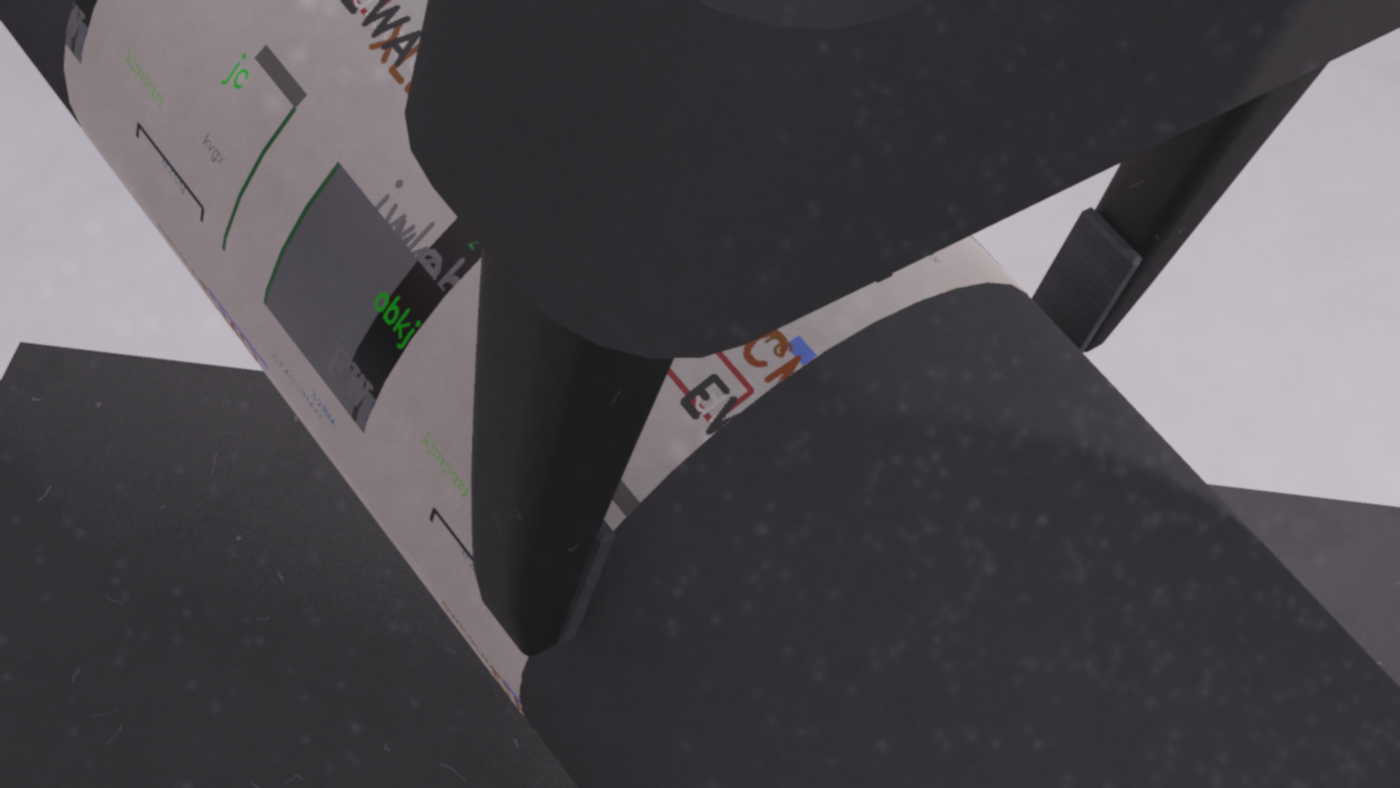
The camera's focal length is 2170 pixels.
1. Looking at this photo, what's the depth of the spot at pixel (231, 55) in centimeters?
About 28.5 cm
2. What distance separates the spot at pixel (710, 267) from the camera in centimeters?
About 16.9 cm
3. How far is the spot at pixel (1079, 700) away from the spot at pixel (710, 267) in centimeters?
About 8.9 cm
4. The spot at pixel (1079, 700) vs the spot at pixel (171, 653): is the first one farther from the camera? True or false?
False
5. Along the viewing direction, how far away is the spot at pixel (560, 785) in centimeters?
About 56.9 cm
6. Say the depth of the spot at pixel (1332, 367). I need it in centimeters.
About 170.8 cm
